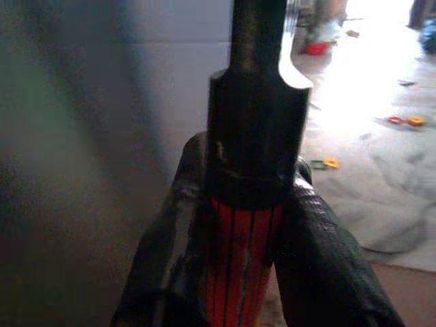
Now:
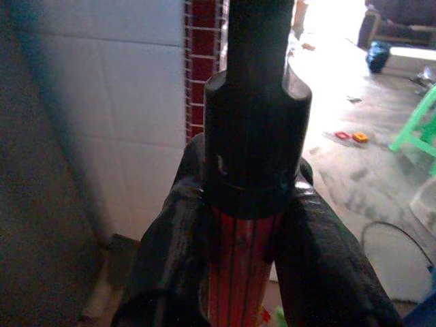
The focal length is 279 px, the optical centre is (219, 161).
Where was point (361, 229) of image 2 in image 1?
[420, 210]
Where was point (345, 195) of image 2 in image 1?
[401, 177]
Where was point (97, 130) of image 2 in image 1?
[176, 119]
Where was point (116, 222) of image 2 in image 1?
hidden
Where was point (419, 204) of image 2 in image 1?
out of view
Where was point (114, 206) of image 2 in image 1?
hidden
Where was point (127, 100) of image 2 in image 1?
[203, 91]
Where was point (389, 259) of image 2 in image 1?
out of view
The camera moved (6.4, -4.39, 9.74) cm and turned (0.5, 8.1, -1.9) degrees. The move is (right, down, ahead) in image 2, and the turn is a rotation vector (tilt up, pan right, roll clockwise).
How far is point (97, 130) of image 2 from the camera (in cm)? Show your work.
Same point in image 1: (176, 119)
Lens distortion: small
Without the rotation = (176, 119) rotated by (-0.5, -8.1, 1.9) degrees = (136, 118)
Shift in x = 136 - 97 = 39 px
Pixels from centre = 136 - 219 = -83 px
Depth = (focal length · move right - pixels from centre · move ahead) / shift = (279 · 6.4 - (-83) · 9.74) / 39 = (1785.6 - (-808.42)) / 39 = 2594.02 / 39 = 66.5 cm
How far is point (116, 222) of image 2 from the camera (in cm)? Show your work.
Same point in image 1: hidden, so can't triangulate
Estimated depth ≈ 84.8 cm
